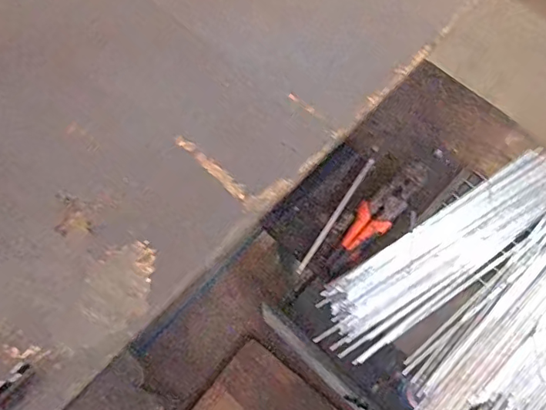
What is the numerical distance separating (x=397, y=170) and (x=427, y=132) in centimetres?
8.1

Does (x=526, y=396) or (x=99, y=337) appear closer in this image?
(x=99, y=337)

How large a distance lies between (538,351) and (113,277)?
0.512 meters

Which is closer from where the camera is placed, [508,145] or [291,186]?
[291,186]

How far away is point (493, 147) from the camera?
2.451 ft

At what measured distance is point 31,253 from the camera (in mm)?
568

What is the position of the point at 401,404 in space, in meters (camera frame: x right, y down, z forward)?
(0.158, 0.246, 0.619)

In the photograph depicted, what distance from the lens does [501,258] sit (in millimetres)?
670

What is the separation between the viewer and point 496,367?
61.3cm

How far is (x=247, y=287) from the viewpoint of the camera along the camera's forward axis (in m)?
1.361

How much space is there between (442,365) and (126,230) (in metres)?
0.414

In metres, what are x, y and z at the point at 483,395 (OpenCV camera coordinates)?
(0.253, 0.229, 0.601)

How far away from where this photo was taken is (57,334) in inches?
20.61

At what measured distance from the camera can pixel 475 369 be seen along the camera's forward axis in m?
0.617

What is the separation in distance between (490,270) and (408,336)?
142 mm

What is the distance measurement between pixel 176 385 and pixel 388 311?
0.835 metres

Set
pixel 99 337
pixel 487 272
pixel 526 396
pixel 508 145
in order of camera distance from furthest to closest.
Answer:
pixel 508 145, pixel 487 272, pixel 526 396, pixel 99 337

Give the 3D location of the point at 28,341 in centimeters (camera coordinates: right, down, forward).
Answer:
(-24.7, 13.8, 52.5)

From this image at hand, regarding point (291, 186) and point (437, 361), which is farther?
point (437, 361)

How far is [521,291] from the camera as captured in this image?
0.650m

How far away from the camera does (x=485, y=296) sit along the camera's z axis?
65.3cm

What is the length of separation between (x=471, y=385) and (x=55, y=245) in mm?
513

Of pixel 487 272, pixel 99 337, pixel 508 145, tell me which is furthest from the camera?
pixel 508 145
